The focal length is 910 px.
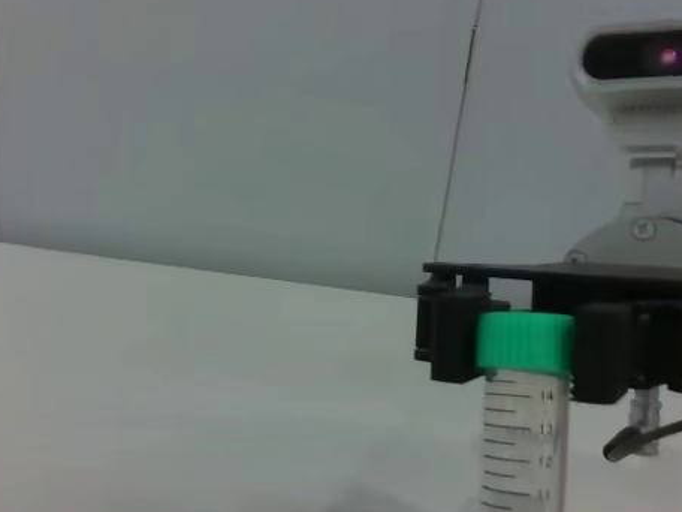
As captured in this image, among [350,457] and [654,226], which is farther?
[350,457]

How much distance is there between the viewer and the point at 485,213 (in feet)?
2.501

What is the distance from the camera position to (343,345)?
2.203ft

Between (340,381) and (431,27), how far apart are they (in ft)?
0.928

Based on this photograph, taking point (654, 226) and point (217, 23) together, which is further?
point (217, 23)

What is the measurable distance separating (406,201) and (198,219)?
0.573 ft

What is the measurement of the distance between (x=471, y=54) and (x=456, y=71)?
0.63 inches

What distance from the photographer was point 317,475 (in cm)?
50.4

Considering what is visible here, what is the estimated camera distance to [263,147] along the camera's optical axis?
743 millimetres

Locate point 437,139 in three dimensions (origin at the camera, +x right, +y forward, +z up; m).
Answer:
(0.076, 0.740, 0.092)

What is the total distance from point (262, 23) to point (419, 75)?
0.420 feet

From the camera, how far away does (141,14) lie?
0.708 m

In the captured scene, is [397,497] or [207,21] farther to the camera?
[207,21]

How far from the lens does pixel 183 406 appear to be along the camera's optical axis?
0.552 meters

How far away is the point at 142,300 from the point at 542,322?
47.7cm

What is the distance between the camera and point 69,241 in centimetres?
77.5

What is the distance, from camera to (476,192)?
75.5 centimetres

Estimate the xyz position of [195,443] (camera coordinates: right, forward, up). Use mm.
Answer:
(-84, 516, -108)

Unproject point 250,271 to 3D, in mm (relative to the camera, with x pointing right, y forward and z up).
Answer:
(-78, 782, -13)

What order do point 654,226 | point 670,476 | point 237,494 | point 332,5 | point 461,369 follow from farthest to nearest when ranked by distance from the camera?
point 332,5
point 670,476
point 237,494
point 654,226
point 461,369

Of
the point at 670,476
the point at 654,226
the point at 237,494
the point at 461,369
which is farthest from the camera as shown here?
the point at 670,476

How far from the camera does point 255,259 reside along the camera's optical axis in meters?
0.777

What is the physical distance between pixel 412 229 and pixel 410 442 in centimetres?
25.4
